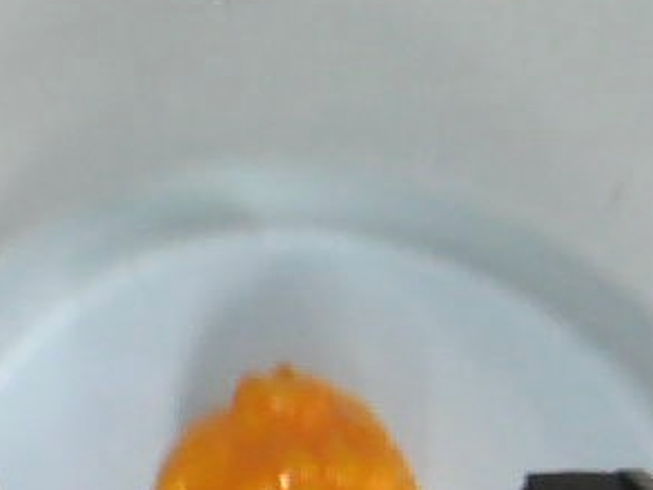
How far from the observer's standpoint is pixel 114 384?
205mm

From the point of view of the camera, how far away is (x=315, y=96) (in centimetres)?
19.5

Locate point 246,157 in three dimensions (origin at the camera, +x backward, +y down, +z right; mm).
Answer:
(-198, -16, -15)

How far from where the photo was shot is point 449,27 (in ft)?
0.630

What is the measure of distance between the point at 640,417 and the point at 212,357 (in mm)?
76

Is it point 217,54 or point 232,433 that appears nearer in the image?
point 232,433

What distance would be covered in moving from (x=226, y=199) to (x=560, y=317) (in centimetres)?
6.2

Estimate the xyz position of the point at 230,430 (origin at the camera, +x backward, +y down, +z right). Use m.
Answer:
(-0.176, 0.030, -0.015)

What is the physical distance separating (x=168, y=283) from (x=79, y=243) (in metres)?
0.019

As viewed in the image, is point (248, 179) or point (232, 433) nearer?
point (232, 433)

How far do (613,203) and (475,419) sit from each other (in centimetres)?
4.4

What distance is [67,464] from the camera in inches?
8.13

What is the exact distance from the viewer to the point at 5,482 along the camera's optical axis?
0.208 metres

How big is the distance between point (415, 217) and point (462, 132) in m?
0.017

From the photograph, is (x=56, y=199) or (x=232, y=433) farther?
(x=56, y=199)

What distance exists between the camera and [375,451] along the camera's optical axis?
0.568 feet

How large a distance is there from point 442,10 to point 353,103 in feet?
0.071

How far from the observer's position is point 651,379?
7.66 inches

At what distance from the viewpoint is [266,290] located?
0.655 feet

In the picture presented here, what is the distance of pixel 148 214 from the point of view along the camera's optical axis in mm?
201

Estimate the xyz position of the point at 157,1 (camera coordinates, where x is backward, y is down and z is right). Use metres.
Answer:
(-0.197, -0.044, -0.031)
